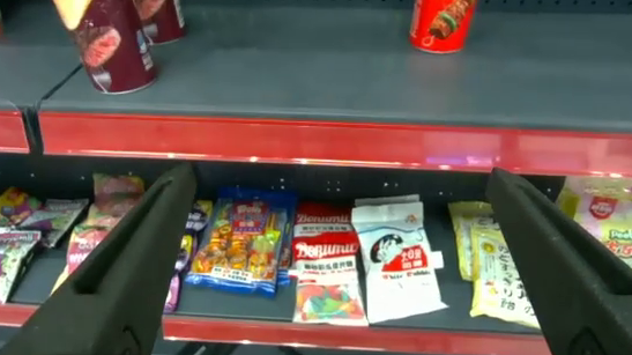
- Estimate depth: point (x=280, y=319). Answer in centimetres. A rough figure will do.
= 64
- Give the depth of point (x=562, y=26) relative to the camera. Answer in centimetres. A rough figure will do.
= 53
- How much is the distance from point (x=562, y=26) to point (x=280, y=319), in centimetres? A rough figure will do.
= 61
